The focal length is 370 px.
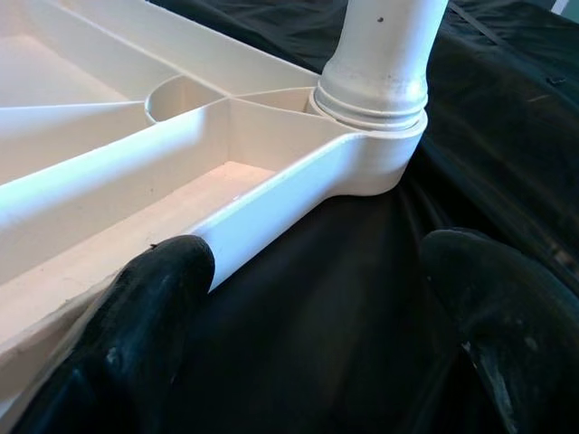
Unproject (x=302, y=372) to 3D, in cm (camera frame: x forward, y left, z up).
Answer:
(11.1, -0.4, -4.9)

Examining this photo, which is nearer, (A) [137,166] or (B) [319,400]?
(B) [319,400]

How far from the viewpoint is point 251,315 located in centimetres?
12.5

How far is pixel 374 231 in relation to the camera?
16.4 cm

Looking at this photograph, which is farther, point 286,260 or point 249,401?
point 286,260

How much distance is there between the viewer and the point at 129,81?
225mm

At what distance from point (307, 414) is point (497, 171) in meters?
0.165

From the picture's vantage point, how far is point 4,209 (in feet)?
0.375

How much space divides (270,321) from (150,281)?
0.062 metres

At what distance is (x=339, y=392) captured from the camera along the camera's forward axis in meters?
0.108

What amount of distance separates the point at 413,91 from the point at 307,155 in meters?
0.062

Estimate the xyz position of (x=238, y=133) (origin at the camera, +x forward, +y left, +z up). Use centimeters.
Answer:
(17.7, 2.4, 3.8)

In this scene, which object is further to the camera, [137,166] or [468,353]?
[137,166]

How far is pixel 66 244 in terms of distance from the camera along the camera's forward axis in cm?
13.4

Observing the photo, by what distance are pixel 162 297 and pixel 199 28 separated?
0.201 m

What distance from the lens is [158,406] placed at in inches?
2.73

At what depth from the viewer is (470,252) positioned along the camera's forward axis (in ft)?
0.263

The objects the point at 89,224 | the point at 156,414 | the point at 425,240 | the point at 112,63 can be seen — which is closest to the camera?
the point at 156,414

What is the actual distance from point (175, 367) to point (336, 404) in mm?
53

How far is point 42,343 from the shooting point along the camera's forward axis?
0.247 ft

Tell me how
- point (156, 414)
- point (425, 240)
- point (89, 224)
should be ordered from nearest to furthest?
point (156, 414), point (425, 240), point (89, 224)

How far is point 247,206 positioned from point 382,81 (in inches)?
3.35

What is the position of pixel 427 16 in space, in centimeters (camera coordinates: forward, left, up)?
(13.9, -5.3, 7.5)
